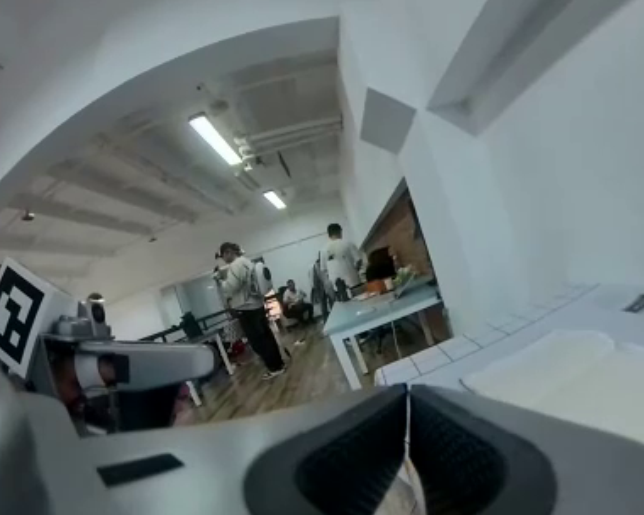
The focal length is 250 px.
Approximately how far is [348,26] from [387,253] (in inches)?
82.36

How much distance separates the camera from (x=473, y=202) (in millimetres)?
768

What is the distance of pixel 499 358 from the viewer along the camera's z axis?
1.177 ft

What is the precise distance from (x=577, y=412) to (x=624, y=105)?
0.57 meters

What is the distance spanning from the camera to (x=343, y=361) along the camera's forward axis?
1260 millimetres

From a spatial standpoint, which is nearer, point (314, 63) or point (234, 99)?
point (314, 63)

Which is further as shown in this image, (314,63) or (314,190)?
(314,190)

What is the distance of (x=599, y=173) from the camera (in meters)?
0.33

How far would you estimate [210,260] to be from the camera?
5.81m

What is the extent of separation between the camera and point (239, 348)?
4923 millimetres

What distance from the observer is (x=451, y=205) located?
78.1 cm

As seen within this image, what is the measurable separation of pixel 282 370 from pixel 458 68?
143.29 inches

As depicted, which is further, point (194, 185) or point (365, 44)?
point (194, 185)

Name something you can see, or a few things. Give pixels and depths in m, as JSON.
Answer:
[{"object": "notebook", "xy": [612, 382], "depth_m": 0.154}]

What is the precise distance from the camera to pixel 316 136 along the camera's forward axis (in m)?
3.32

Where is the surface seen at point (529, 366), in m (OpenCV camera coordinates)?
(0.308, 0.178, 0.289)

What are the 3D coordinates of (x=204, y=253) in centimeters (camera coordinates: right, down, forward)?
(-261.6, -9.2, 583.3)

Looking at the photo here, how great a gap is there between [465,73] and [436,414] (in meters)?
0.91
